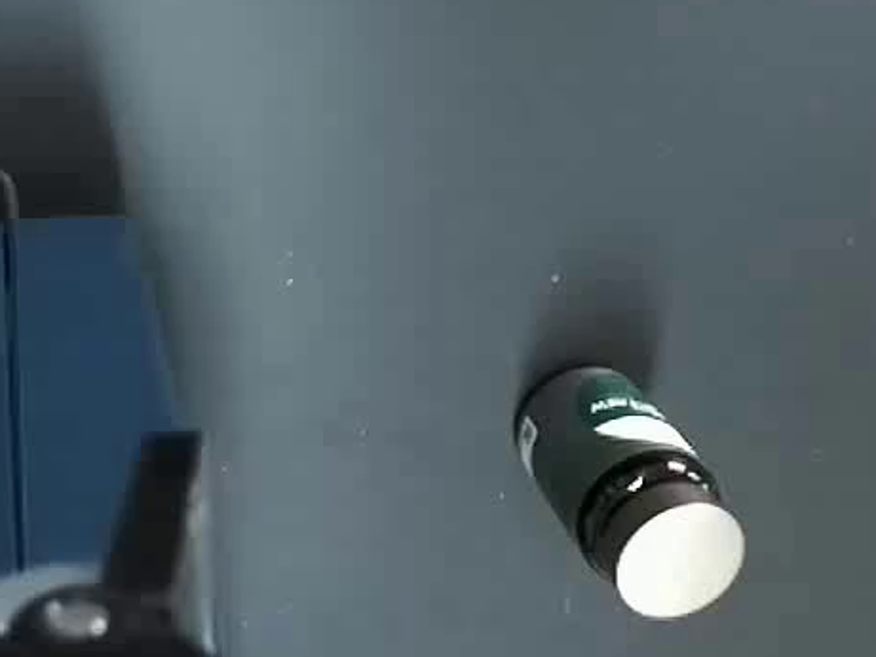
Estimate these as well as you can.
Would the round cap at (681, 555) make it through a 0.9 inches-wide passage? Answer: no
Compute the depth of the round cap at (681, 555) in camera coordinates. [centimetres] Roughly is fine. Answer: about 56 centimetres
